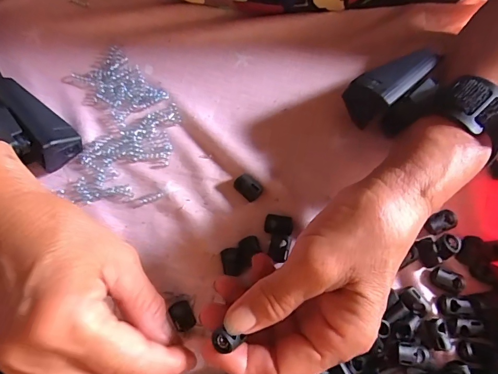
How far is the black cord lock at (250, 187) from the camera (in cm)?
27.5
